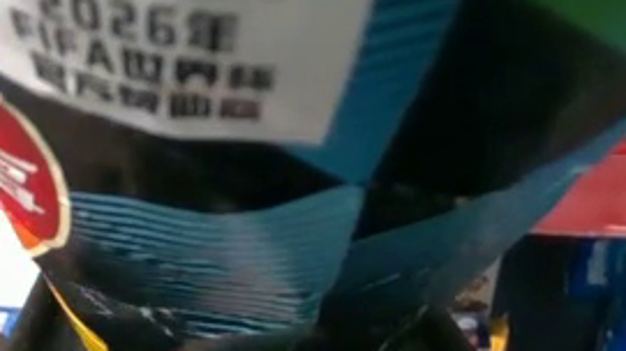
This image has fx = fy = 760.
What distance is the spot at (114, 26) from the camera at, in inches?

1.6

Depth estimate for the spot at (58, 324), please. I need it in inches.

3.6

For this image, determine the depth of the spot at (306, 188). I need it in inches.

2.0

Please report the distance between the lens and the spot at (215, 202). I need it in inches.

2.0

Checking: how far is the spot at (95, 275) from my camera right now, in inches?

2.4

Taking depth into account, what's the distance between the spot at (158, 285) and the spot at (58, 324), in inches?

1.5

